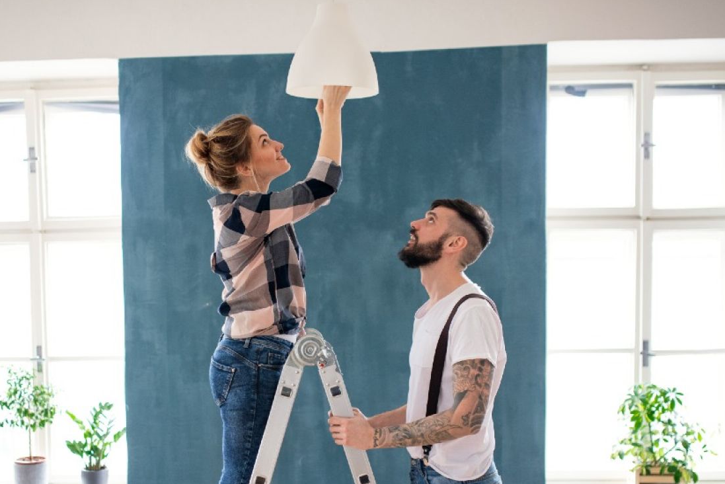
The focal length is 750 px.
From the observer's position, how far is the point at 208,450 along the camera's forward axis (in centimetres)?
317

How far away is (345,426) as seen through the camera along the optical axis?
69.3 inches

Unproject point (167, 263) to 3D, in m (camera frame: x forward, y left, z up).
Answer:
(3.15, 0.82, -0.09)

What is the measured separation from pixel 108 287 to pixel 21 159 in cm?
76

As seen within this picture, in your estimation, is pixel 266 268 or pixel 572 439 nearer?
pixel 266 268

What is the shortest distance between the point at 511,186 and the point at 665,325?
3.70 ft

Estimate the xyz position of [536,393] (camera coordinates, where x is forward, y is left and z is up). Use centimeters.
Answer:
(312, -72, -63)

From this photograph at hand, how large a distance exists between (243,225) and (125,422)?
1845 mm

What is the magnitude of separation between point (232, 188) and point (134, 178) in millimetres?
1319

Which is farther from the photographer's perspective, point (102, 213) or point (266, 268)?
point (102, 213)

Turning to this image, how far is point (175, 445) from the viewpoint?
125 inches

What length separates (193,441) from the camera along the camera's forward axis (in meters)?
3.17

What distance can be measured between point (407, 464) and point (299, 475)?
455 millimetres

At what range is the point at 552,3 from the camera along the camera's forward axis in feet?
10.1

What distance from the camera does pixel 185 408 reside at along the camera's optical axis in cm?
317

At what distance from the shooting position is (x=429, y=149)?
3.10 m

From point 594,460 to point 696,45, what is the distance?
1914mm

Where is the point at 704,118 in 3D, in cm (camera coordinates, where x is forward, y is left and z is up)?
(358, -161, 58)

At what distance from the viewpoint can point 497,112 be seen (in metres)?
3.09

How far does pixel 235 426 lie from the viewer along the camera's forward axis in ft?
6.22
